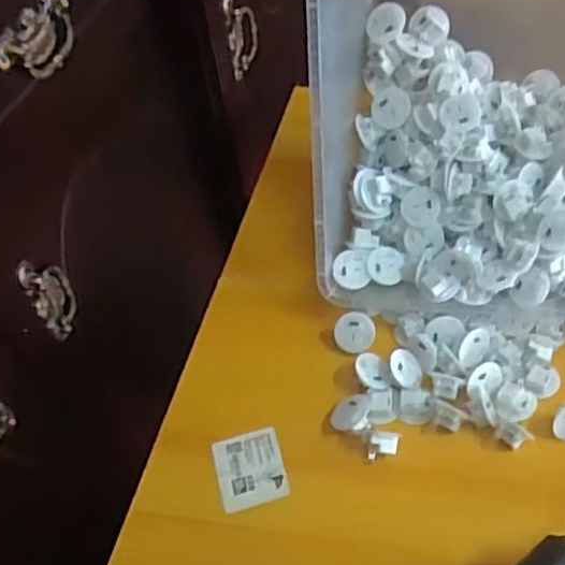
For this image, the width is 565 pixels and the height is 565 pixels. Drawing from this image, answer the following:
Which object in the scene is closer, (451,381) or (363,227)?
(451,381)

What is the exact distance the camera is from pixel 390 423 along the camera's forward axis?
1.694ft

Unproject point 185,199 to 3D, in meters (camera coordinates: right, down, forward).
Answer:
(-0.104, -0.090, 0.778)

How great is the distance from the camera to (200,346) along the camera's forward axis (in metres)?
0.584

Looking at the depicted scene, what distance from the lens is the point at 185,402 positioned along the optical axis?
55.4 cm

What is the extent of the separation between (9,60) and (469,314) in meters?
0.382

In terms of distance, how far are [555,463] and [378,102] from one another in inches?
12.66

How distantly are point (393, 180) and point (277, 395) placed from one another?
20.0 cm

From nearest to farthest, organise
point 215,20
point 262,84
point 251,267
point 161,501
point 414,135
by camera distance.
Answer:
point 161,501, point 414,135, point 251,267, point 215,20, point 262,84

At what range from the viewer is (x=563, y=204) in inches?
20.78

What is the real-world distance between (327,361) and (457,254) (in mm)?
138

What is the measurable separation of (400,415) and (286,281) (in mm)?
174

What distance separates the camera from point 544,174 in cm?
54.9

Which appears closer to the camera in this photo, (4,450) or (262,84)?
(4,450)

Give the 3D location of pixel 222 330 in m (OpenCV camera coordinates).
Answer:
(-0.050, 0.041, 0.593)

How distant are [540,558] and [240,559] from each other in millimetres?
204

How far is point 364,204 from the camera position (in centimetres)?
56.5

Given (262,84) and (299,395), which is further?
(262,84)

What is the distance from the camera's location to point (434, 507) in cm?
48.1

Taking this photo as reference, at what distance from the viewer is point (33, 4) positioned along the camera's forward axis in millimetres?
514

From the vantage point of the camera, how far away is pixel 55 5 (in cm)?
53.2

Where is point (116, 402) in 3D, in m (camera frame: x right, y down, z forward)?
(-0.173, 0.127, 0.738)

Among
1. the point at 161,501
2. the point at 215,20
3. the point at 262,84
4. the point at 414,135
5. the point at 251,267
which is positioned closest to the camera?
the point at 161,501
